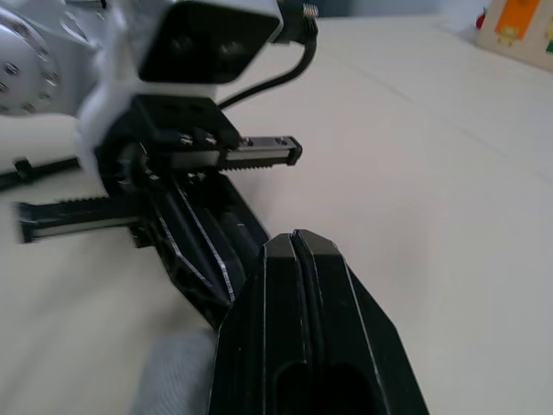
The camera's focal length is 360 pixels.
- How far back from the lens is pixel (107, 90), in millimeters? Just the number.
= 130
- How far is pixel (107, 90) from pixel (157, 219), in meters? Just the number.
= 0.05
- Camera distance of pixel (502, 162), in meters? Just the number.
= 0.26
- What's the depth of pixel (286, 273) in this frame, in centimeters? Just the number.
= 7
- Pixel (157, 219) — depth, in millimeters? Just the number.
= 113
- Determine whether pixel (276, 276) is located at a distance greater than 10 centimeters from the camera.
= no
